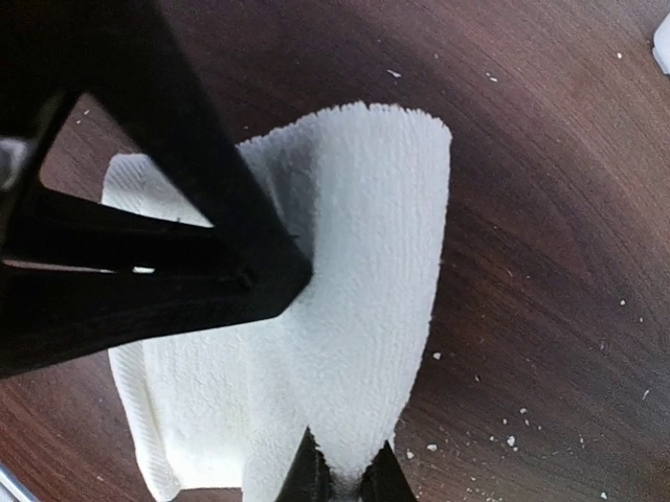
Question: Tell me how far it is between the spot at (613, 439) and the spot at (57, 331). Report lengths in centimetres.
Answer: 24.3 cm

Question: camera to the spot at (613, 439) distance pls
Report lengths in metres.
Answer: 0.140 m

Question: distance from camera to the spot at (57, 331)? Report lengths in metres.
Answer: 0.041 m

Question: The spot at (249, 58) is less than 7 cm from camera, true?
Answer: no

